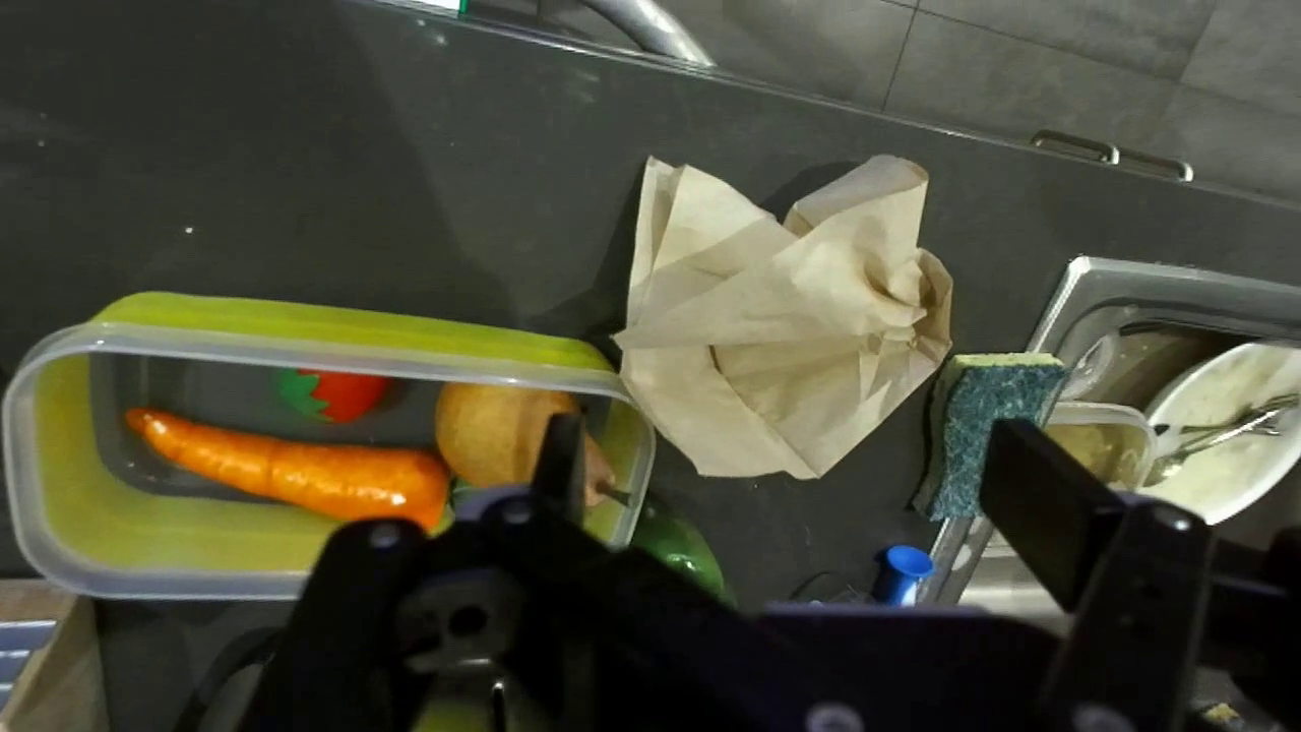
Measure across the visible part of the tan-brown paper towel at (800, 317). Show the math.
Physical span ≈ 14.5 cm
Edges: (627, 320), (948, 315)
Span in pixels = √((948 - 627)² + (320 - 315)²) = 321 px
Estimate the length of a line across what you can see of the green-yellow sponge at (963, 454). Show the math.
Physical span ≈ 11.3 cm
Edges: (931, 520), (1015, 353)
Span in pixels = √((1015 - 931)² + (520 - 353)²) = 187 px
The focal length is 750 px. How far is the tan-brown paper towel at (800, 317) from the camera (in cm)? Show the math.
Depth = focal length × physical span / span in pixels = 750 × 14.5 / 321 = 33.9 cm
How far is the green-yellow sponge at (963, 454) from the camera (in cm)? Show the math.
Depth = focal length × physical span / span in pixels = 750 × 11.3 / 187 = 45.3 cm
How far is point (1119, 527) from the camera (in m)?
0.11
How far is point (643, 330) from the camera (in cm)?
31.8
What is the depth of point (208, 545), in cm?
32.1
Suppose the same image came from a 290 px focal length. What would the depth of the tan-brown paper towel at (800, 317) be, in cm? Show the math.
Depth = focal length × physical span / span in pixels = 290 × 14.5 / 321 = 13.1 cm
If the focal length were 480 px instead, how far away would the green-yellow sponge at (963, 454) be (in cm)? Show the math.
Depth = focal length × physical span / span in pixels = 480 × 11.3 / 187 = 29.0 cm
